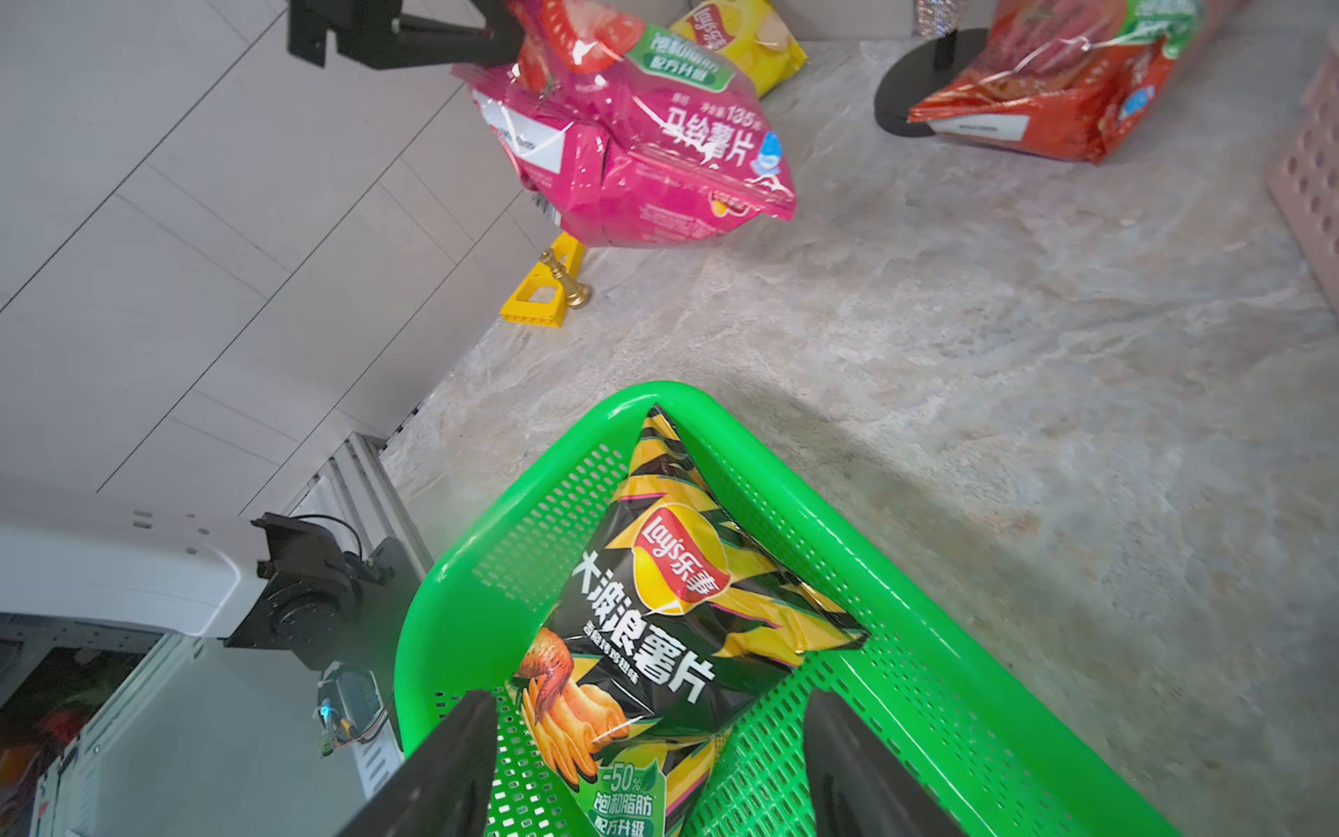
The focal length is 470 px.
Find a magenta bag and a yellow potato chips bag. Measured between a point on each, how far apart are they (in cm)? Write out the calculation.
Magenta bag: at (625, 117), depth ≈ 25.5 cm
Yellow potato chips bag: at (741, 30), depth ≈ 52.8 cm
Difference in the image plane ≈ 29.3 cm
Depth difference = 52.8 - 25.5 = 27.3 cm
Straight-line distance = √(difference in the image plane² + depth difference²) = √(29.3² + 27.3²) = 40.0 cm
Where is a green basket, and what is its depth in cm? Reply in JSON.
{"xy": [992, 754], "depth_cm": 18.8}
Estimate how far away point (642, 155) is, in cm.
25.7
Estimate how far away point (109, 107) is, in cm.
40.4
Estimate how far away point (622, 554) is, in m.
0.270
